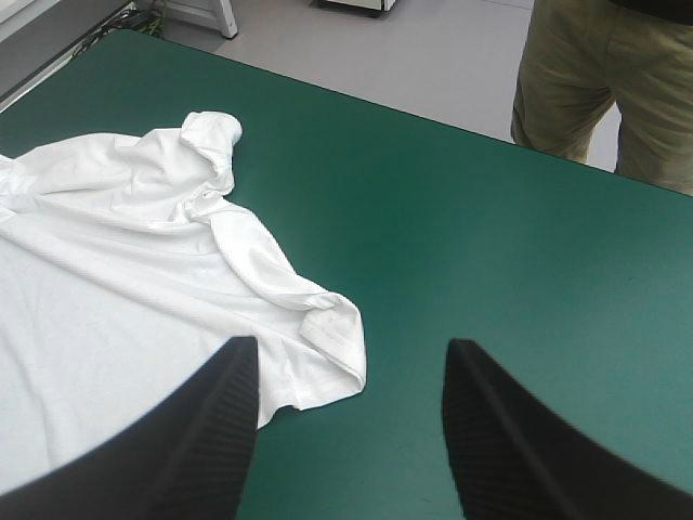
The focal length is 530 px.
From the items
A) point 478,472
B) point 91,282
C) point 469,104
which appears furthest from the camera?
point 469,104

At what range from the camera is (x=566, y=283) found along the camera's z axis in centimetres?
55.9

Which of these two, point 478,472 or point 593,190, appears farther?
point 593,190

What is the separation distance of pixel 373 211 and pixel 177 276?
24.1 centimetres

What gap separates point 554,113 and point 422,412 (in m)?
0.74

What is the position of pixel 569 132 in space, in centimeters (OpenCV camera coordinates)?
(44.4, -20.3, 107.0)

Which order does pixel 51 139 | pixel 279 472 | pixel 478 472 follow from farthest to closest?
pixel 51 139 > pixel 279 472 > pixel 478 472

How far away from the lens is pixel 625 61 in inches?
31.23

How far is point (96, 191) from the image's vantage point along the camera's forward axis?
707 millimetres

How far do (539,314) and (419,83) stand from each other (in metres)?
1.78

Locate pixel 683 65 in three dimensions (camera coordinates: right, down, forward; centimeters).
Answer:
(46.3, -23.2, 73.9)

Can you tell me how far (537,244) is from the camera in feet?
1.95

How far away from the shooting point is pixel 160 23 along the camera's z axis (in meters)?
2.63

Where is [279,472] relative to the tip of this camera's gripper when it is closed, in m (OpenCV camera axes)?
(-0.059, 0.177, 0.350)

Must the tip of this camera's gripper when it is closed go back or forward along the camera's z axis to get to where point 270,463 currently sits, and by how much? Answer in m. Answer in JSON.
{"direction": "forward", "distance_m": 0.356}

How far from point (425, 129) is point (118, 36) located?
1.967 ft

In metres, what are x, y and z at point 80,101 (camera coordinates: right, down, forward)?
(-0.415, -0.209, 0.845)

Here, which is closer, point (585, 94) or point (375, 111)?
point (375, 111)

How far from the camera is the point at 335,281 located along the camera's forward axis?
58.9 centimetres

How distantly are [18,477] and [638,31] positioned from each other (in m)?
0.91

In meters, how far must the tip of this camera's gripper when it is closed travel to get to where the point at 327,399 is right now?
0.40

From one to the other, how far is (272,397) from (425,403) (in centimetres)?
14.4

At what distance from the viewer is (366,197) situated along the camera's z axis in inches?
26.03

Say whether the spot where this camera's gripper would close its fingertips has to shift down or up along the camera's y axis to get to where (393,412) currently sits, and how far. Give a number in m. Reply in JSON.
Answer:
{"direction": "down", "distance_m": 0.131}

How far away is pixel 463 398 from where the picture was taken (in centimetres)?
10.3

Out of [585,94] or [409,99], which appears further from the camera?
[409,99]

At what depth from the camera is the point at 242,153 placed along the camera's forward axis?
28.92 inches
